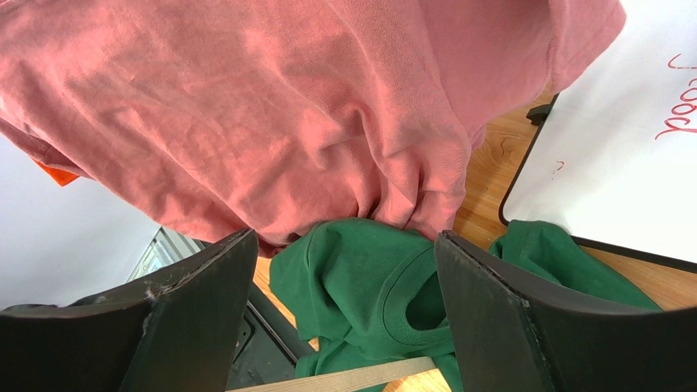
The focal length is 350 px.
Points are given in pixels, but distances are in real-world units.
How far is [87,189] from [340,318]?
0.610 m

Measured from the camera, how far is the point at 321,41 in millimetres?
203

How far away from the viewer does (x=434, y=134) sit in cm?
24.6

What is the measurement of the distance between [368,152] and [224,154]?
137 mm

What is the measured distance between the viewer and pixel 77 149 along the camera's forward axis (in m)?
0.307

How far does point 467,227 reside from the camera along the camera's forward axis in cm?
43.7

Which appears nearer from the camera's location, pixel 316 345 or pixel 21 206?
pixel 316 345

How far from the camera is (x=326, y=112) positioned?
27.1 centimetres

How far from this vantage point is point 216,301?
0.352ft

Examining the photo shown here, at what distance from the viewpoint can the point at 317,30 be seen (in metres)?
0.197

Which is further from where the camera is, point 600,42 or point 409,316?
point 409,316

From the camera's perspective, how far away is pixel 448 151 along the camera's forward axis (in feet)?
0.874

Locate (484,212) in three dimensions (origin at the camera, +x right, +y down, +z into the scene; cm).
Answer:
(17.4, 2.1, 43.1)

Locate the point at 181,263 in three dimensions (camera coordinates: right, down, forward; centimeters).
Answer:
(-4.8, 2.0, 10.3)

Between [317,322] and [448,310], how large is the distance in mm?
285

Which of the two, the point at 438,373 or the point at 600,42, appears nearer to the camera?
the point at 600,42

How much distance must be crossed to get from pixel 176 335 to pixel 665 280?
41.4 cm
